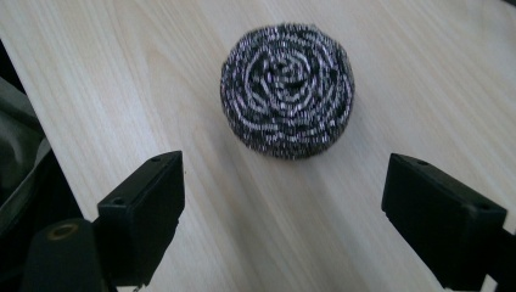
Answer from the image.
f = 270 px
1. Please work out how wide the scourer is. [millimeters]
54 mm.
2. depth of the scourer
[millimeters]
104 mm.
